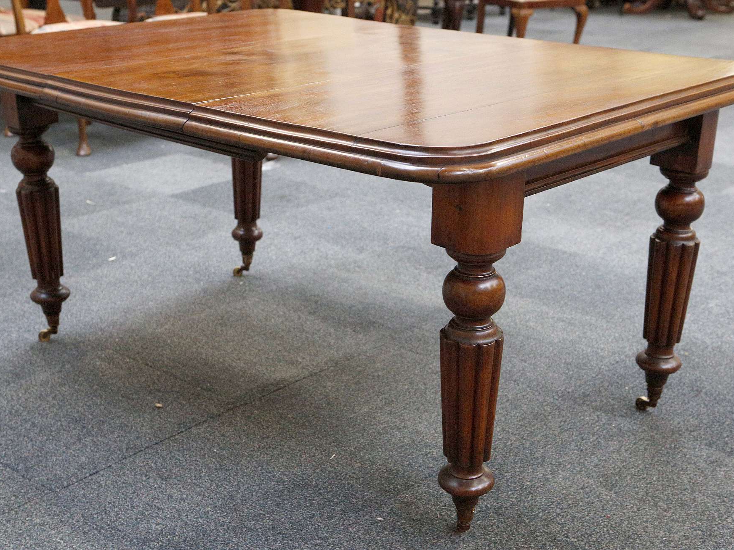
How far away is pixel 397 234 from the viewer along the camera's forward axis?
2411mm

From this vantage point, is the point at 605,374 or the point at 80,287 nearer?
the point at 605,374

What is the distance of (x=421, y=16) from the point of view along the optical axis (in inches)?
264

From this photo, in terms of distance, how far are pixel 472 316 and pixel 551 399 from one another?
0.58 m

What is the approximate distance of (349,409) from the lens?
1548mm

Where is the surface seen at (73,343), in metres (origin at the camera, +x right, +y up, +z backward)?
(-0.61, -0.14, -1.79)

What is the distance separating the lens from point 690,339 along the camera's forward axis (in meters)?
1.81

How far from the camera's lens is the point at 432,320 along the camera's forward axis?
74.5 inches

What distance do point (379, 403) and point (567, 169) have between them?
2.06 feet

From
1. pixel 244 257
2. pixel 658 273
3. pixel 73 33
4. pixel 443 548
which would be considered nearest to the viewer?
pixel 443 548

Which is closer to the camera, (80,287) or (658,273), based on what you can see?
(658,273)

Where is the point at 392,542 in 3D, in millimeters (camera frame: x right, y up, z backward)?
(35, -373, -1204)

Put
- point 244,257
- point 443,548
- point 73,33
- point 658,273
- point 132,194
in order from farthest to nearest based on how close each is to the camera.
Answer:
1. point 132,194
2. point 244,257
3. point 73,33
4. point 658,273
5. point 443,548

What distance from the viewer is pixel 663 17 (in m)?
6.77

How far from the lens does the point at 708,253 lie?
2.26 meters

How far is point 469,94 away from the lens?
1.18 metres

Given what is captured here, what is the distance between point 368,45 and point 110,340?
0.80 m

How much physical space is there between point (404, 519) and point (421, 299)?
802 millimetres

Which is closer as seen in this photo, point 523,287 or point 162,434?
point 162,434

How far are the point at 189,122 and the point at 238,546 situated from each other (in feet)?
1.90

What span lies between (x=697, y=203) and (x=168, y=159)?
7.28 ft

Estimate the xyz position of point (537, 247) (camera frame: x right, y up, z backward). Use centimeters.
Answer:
(45, 7, -231)

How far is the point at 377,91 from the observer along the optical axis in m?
1.21
